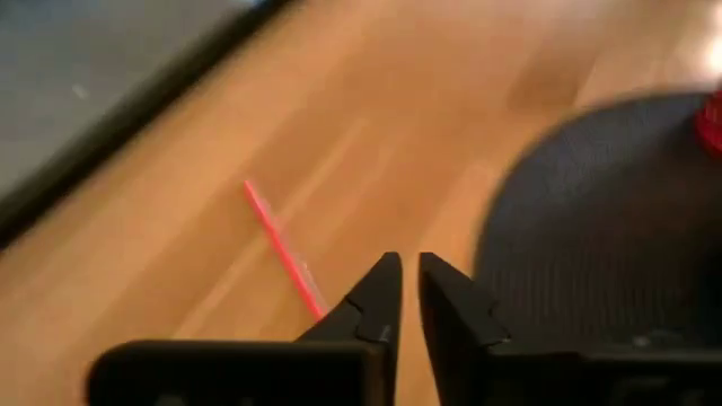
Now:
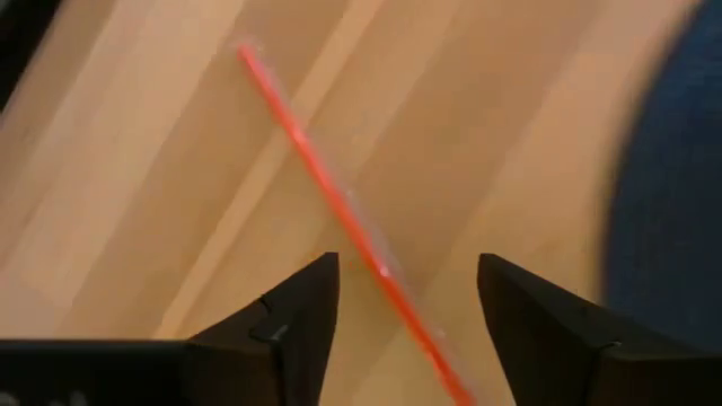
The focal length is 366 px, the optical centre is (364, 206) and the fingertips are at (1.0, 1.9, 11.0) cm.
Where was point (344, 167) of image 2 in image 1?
[306, 257]
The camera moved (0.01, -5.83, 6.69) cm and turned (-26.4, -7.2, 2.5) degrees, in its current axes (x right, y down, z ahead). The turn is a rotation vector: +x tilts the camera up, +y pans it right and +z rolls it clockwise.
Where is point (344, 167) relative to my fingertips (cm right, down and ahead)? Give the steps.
Same point in image 1: (306, 257)
Lens distortion: small
Without the rotation = (306, 257) rotated by (26.4, 7.2, -2.5) degrees = (350, 86)
Shift in y = 86 - 167 = -81 px
Pixels from centre = 86 - 206 = -120 px
Depth = (focal length · move down - pixels from centre · move ahead) / shift = (366 · (-5.83) - (-120) · 6.69) / (-81) = (-2133.78 - (-802.8)) / (-81) = -1330.98 / (-81) = 16.4 cm
Right of the camera = (x - centre x) · depth / focal length = (344 - 364) · 16.4 / 366 = -0.9 cm
Down from the camera = (y - centre y) · depth / focal length = (167 - 206) · 16.4 / 366 = -1.7 cm
From the fingertips = (right, down, depth) - fingertips = (-0.9, -1.7, 16.4) - (1.0, 1.9, 11.0) = (-1.9, -3.6, 5.4) cm
Would closing now pinch that exact spot? no
